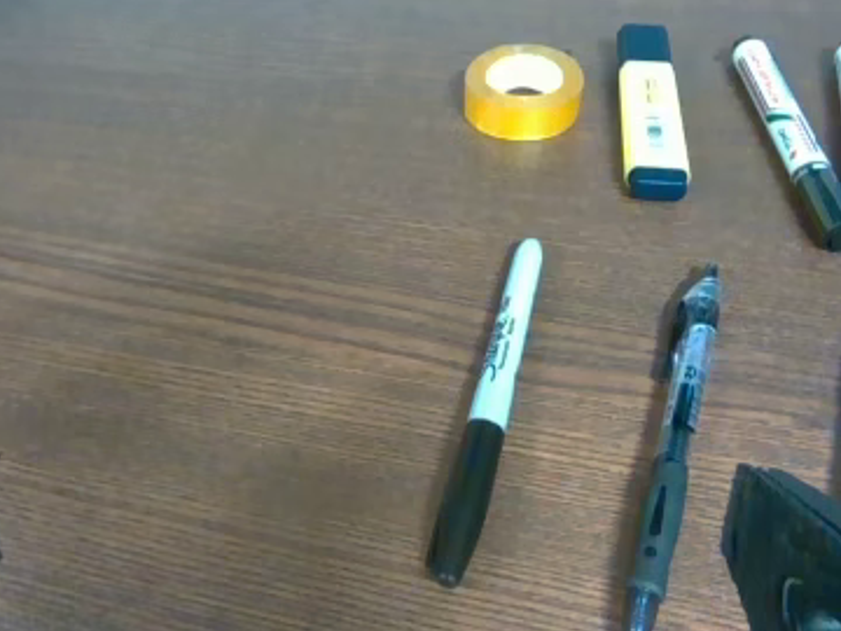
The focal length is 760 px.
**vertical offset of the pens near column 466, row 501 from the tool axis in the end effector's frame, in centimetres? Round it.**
9 centimetres down

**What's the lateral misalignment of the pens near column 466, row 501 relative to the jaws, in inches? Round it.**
1 inch right

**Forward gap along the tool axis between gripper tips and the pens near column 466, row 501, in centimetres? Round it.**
10 centimetres

